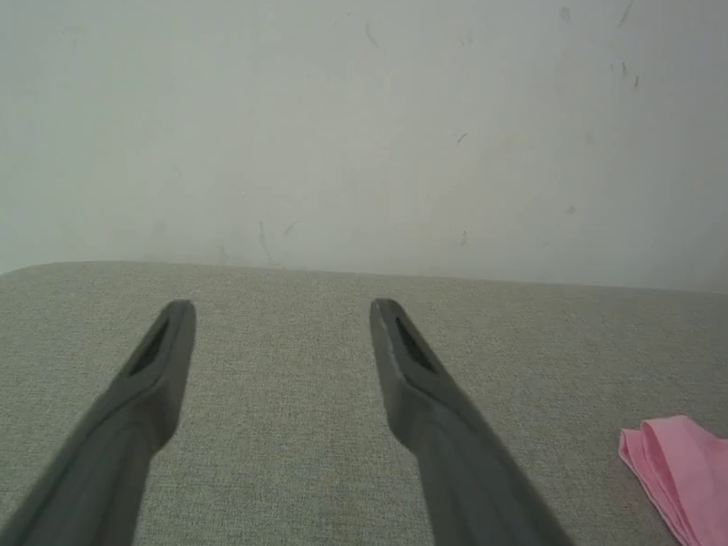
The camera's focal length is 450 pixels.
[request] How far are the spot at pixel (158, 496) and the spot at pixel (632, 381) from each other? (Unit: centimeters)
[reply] 31.1 centimeters
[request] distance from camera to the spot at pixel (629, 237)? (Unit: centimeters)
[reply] 61.6 centimeters
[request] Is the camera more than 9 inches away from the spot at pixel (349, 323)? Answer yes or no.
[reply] yes
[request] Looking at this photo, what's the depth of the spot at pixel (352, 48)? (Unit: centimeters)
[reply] 48.2 centimeters
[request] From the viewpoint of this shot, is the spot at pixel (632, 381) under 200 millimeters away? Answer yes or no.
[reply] no
